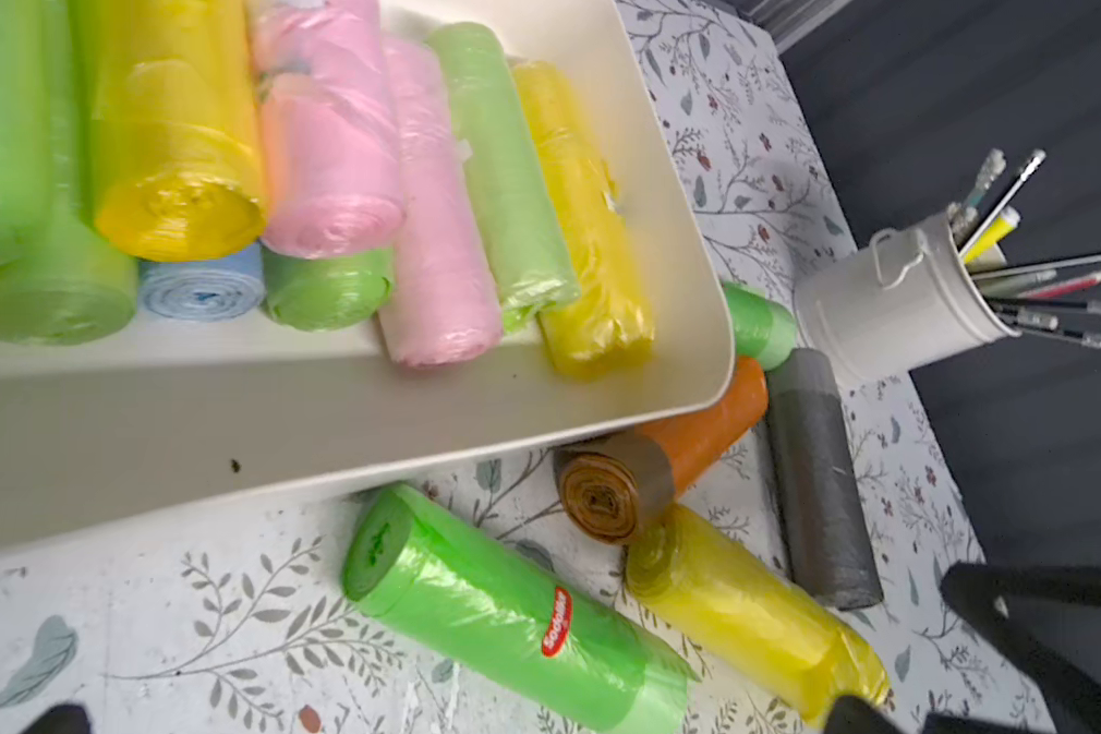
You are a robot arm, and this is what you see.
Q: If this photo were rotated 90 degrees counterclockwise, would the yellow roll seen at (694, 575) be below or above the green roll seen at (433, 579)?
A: Above
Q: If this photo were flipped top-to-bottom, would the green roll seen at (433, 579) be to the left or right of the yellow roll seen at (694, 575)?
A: Left
